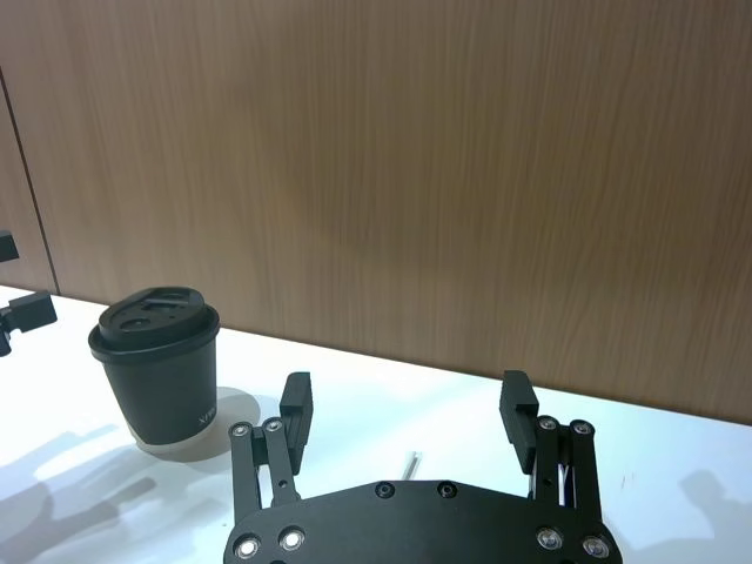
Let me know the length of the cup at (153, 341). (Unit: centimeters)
12.0cm
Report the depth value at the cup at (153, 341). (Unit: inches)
12.0in
